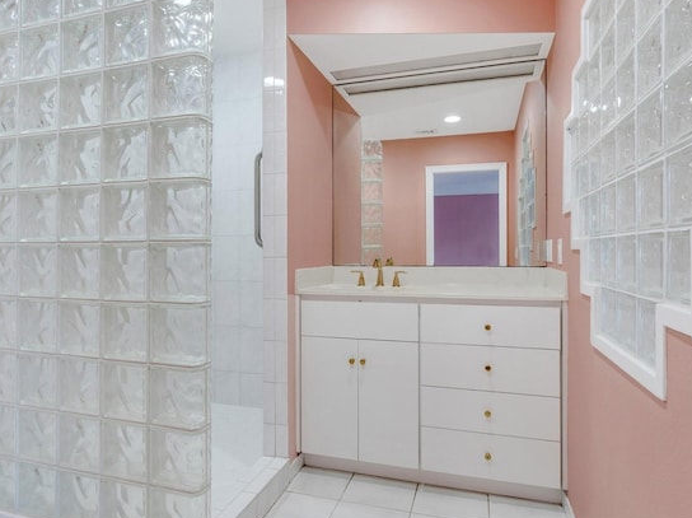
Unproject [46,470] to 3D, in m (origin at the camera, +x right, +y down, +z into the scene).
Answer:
(-1.09, 0.76, 1.52)

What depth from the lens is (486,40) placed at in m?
2.04

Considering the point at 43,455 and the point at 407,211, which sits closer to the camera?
the point at 43,455

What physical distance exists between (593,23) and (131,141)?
5.18 ft

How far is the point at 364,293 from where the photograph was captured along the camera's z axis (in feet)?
6.71

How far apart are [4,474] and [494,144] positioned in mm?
2728

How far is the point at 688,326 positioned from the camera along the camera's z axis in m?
0.73

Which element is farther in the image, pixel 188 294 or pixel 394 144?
pixel 394 144

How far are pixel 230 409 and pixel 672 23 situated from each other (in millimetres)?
2976

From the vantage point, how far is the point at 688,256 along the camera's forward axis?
0.76m

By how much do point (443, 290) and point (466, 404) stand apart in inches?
21.0

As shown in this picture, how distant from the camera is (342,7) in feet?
6.62

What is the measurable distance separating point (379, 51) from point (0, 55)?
164 centimetres

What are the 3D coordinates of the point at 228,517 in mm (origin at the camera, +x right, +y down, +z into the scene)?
(-438, 962, 1571)

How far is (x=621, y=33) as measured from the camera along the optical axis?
3.50 ft

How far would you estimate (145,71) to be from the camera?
53.7 inches

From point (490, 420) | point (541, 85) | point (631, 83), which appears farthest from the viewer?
point (541, 85)

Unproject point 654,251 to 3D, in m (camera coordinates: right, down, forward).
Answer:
(0.67, -0.02, 0.90)

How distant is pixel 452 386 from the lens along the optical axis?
1.92 m

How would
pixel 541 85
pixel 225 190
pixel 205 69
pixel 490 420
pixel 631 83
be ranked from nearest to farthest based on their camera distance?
1. pixel 631 83
2. pixel 205 69
3. pixel 490 420
4. pixel 541 85
5. pixel 225 190

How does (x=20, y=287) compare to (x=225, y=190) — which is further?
(x=225, y=190)

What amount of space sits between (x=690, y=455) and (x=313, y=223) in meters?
1.84

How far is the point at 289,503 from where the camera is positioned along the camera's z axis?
187 centimetres
